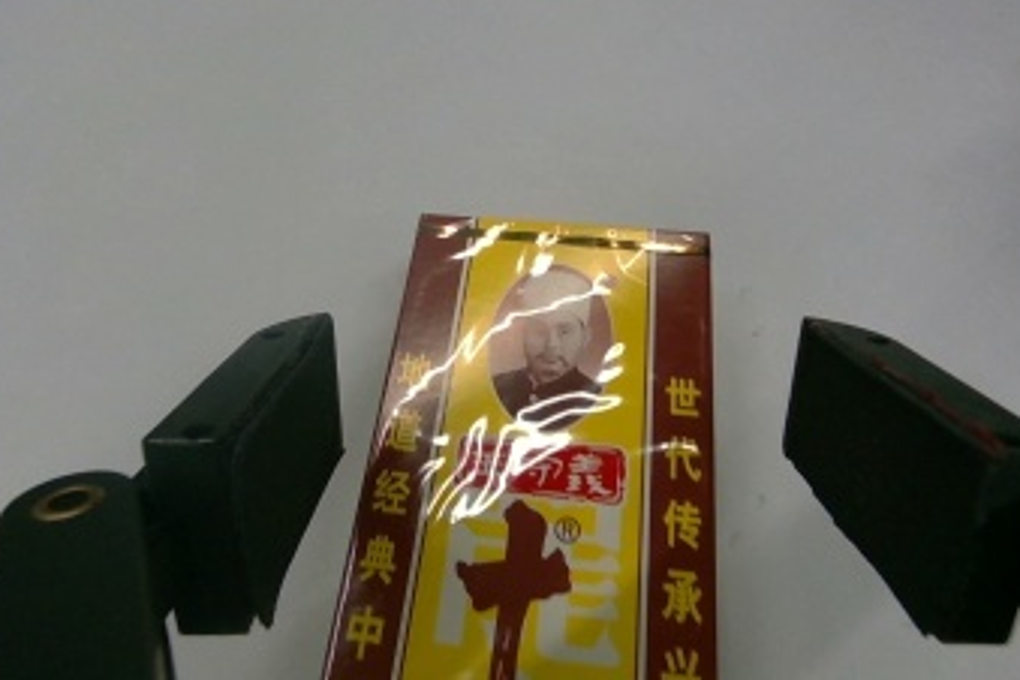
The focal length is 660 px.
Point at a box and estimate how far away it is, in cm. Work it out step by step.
Location: (534, 567)
Opposite edges: (374, 448), (711, 448)
Size in the image = 711 − 374 = 337 px
True size ≈ 5.7 cm
Depth = focal length × true size ÷ size in the image = 660 × 5.7 ÷ 337 = 11.2 cm
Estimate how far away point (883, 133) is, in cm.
16.6
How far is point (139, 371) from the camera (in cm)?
14.8
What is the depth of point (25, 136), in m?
0.18
